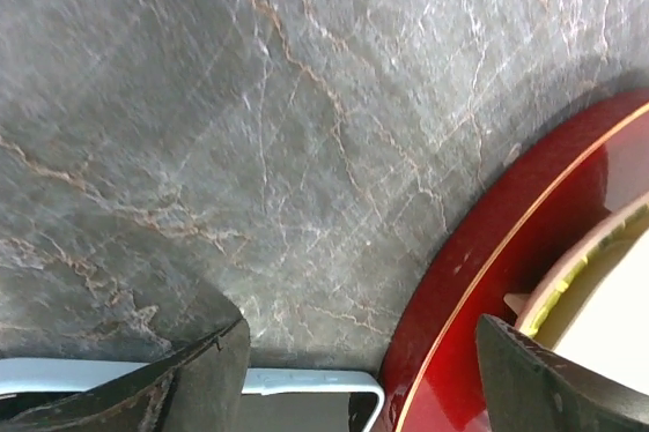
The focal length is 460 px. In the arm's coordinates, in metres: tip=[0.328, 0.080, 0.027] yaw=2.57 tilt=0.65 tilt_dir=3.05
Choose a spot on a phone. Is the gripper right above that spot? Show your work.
Phone: at (302, 421)
Where the gripper would land: (324, 292)
Gap right in the picture ≈ -0.019 m
Gap up in the picture ≈ -0.048 m
Picture right, in the arm's axes = (cos(yaw), sin(yaw)) = (cos(2.57), sin(2.57)) = (-0.841, 0.541)
Picture up, in the arm's axes = (-sin(yaw), cos(yaw)) = (-0.541, -0.841)
Move = gap right · picture right + gap up · picture up = -0.019 · (-0.841, 0.541) + (-0.048) · (-0.541, -0.841) = (0.042, 0.030) m
New position = tip + move = (0.328, 0.080) + (0.042, 0.030) = (0.370, 0.110) m
Length of the move = √(0.042² + 0.030²) = 0.052 m
Lined up (within 0.02 m)? 0.052 ≥ 0.02, so no
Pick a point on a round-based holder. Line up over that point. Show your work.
Round-based holder: at (639, 138)
Where the gripper would land: (324, 292)
Gap right in the picture ≈ 0.184 m
Gap up in the picture ≈ 0.026 m
Picture right, in the arm's axes = (cos(yaw), sin(yaw)) = (cos(2.57), sin(2.57)) = (-0.841, 0.541)
Picture up, in the arm's axes = (-sin(yaw), cos(yaw)) = (-0.541, -0.841)
Move = gap right · picture right + gap up · picture up = 0.184 · (-0.841, 0.541) + 0.026 · (-0.541, -0.841) = (-0.169, 0.078) m
New position = tip + move = (0.328, 0.080) + (-0.169, 0.078) = (0.159, 0.158) m
Length of the move = √((-0.169)² + 0.078²) = 0.186 m
Lined up already (within 0.02 m)? 0.186 ≥ 0.02, so no
